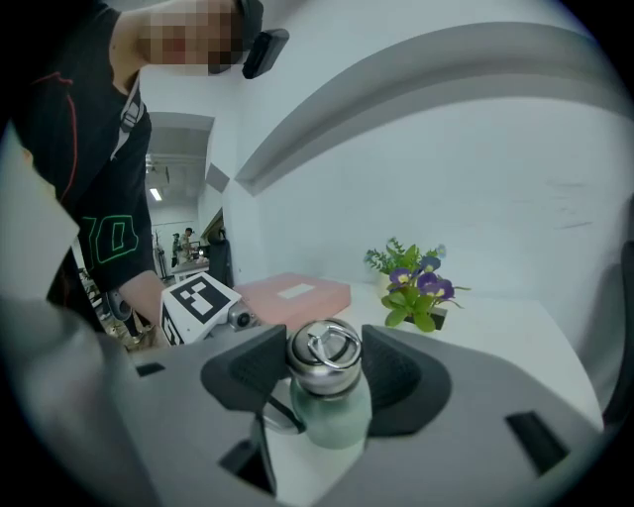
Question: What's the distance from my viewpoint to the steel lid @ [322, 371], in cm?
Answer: roughly 8.8 centimeters

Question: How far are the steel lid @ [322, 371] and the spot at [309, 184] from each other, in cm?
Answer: roughly 71.4 centimeters

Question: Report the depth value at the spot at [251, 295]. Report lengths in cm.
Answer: roughly 37.4 centimeters

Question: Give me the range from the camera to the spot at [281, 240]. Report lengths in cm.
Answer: roughly 91.4 centimeters

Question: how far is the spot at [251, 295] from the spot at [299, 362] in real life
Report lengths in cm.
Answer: roughly 33.5 centimeters

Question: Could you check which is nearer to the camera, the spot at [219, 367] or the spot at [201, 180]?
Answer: the spot at [219, 367]

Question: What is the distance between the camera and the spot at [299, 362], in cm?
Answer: roughly 9.2 centimeters

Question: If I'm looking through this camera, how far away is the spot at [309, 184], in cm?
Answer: roughly 67.4 centimeters

